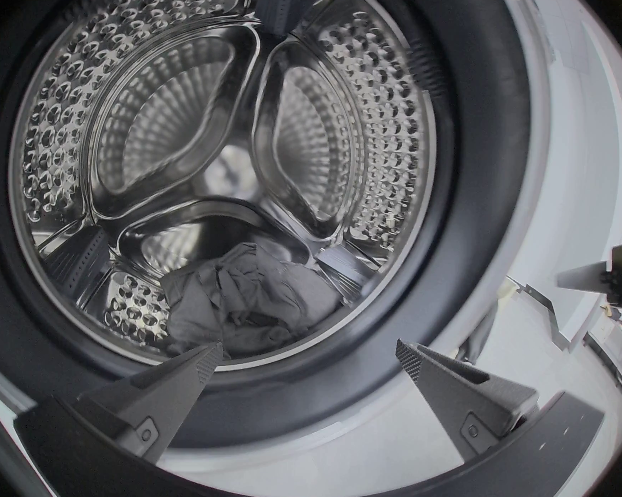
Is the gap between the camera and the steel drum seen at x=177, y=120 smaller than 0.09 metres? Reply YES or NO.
NO
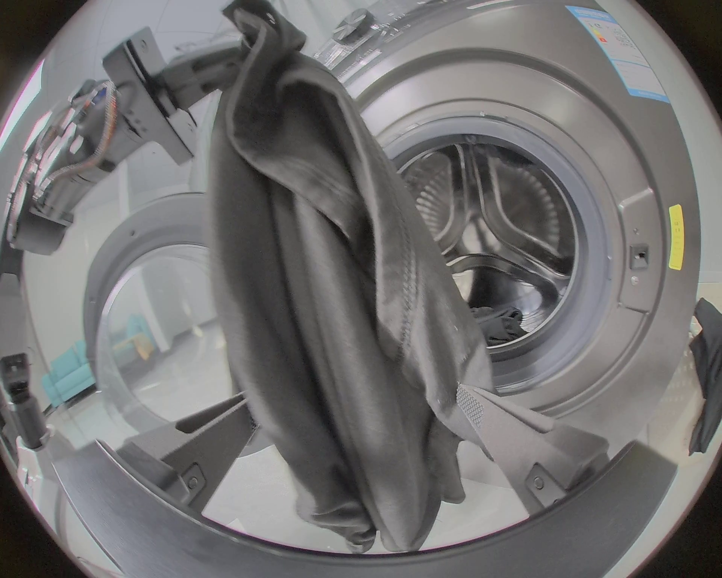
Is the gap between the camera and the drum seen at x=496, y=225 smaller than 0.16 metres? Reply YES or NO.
NO
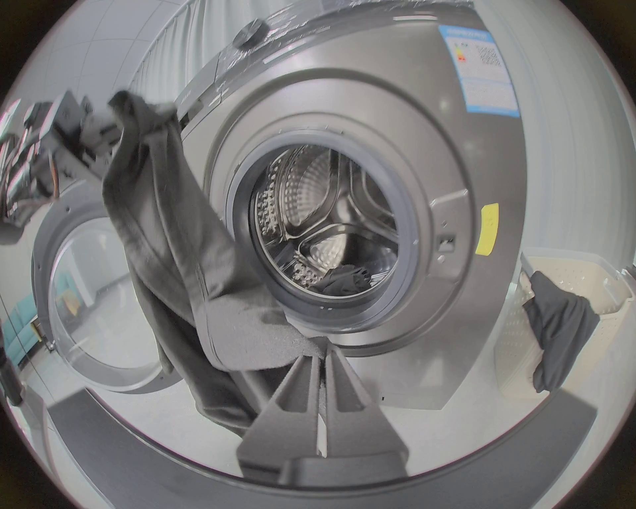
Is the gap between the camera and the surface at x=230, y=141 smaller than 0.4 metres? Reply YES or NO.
YES
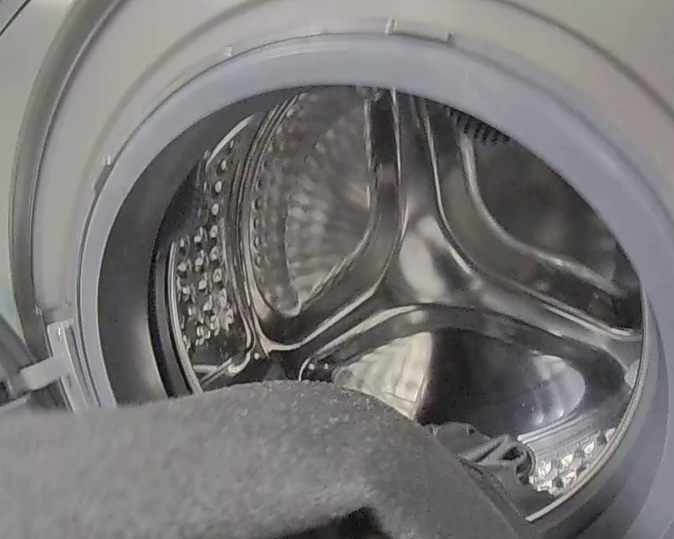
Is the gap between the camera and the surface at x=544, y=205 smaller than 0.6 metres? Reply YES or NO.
YES
